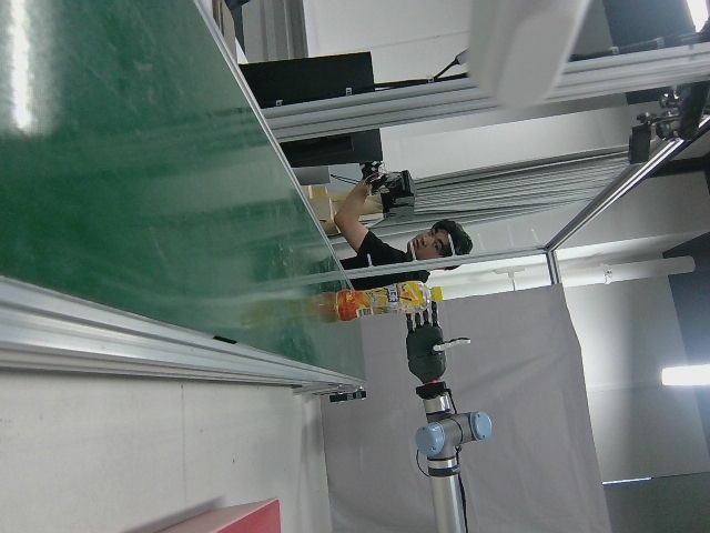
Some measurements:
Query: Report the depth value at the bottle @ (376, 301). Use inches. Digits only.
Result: 46.2
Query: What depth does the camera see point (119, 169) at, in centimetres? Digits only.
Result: 23.5
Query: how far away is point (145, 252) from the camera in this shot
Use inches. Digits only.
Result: 9.9
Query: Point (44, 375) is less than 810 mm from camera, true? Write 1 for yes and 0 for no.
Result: 1
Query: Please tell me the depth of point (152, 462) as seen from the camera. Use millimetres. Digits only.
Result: 631
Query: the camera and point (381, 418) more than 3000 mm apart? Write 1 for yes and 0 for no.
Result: 0
